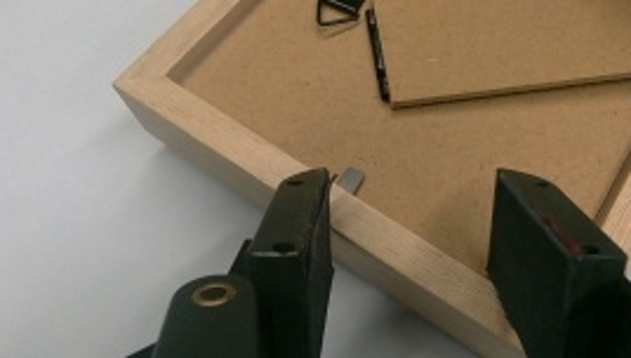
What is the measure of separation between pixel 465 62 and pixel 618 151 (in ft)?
0.129

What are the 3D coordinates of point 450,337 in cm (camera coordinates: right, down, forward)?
(3.4, 4.0, 12.5)

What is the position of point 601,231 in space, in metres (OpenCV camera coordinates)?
(0.040, 0.007, 0.067)

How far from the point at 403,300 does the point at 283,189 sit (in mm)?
49

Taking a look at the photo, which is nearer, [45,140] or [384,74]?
[384,74]

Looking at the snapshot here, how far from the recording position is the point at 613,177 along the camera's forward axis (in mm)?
105

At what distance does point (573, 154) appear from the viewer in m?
0.107

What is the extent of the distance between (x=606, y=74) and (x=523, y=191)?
0.052m

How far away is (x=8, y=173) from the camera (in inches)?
5.93

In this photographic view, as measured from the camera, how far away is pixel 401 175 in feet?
0.349

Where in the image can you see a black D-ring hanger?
(342, 1)

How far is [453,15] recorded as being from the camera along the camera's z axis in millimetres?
124

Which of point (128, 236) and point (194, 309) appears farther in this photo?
point (128, 236)

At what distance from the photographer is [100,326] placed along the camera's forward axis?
0.131 m

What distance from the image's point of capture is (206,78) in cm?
12.2

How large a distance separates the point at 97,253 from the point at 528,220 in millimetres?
110

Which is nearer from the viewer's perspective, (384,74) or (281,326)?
(281,326)

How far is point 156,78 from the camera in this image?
0.115 meters
